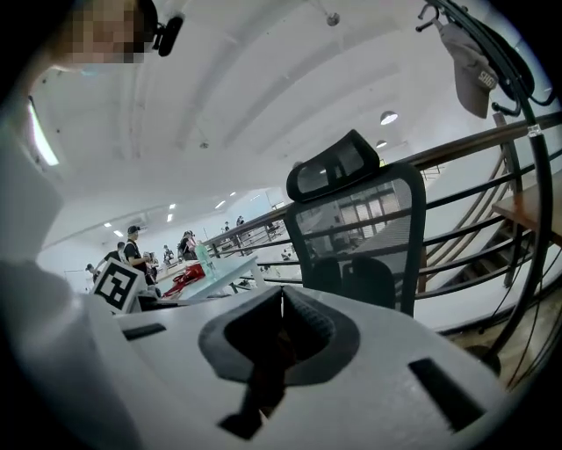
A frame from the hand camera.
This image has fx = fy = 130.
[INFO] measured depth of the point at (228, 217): 5.82 metres
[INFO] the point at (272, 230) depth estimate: 5.14 metres
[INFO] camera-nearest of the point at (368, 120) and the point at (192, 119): The point at (192, 119)
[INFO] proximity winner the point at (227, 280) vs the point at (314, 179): The point at (314, 179)
